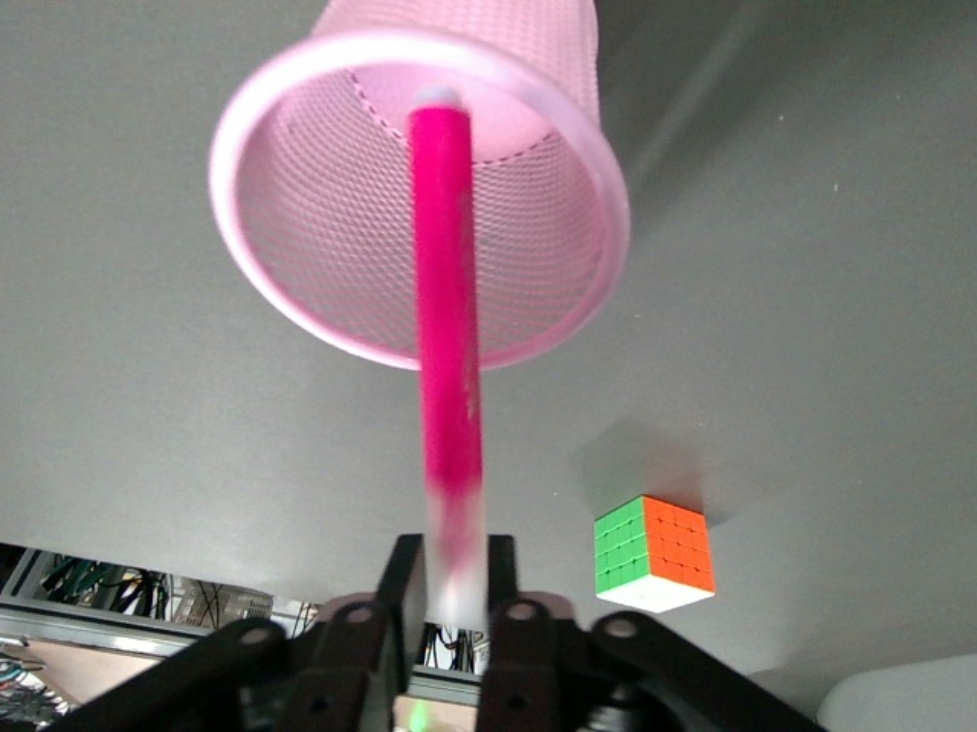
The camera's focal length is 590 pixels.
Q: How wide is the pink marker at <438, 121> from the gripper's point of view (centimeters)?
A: Probably around 1.3 centimeters.
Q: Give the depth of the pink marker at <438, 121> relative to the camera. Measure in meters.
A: 0.122 meters.
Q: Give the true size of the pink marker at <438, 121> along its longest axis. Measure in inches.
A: Around 5.0 inches long.
